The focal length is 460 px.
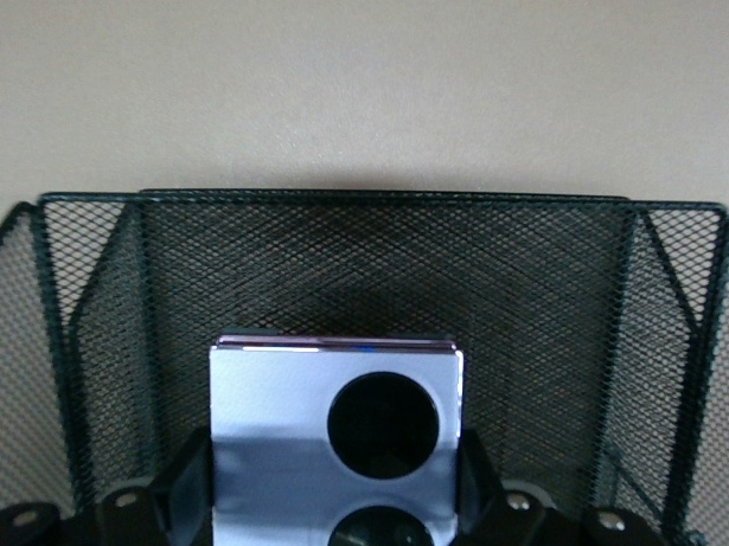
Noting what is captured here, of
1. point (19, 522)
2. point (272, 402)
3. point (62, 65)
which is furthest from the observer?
point (62, 65)

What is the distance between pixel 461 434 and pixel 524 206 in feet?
0.41

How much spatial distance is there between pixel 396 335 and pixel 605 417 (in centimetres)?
16.8

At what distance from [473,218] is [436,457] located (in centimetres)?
12.5

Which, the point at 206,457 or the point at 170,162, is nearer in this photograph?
the point at 206,457

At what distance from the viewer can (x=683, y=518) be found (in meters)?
0.18

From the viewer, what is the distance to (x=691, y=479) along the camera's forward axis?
17.8 centimetres

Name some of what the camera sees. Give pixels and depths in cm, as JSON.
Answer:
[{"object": "pale lilac-white flip phone", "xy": [283, 399], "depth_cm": 13.6}]

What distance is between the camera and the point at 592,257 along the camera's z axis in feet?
0.75

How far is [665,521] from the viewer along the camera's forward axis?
0.19 meters

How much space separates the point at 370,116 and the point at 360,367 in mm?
132

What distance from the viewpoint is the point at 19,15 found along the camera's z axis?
20.8 cm

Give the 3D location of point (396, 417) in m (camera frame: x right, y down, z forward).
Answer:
(0.010, 0.043, 0.135)

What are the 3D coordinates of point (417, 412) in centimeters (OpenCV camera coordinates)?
(1.6, 4.1, 13.5)

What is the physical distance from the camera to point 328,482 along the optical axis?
0.14 metres

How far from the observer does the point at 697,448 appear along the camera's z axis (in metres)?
0.18

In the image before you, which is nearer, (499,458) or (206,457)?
(206,457)

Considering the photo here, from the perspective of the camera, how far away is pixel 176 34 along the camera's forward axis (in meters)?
0.21
